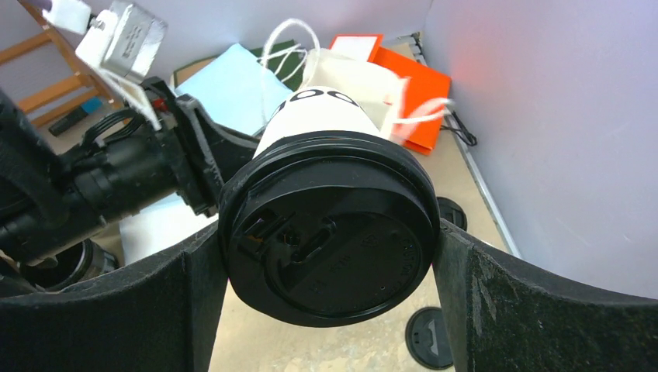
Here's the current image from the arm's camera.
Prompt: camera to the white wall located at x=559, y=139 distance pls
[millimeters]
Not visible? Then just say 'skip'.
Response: 468 millimetres

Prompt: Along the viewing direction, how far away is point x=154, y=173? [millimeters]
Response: 242 millimetres

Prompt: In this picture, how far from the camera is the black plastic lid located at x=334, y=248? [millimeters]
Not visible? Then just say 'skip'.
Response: 118 millimetres

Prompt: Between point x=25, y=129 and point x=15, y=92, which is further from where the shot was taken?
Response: point x=15, y=92

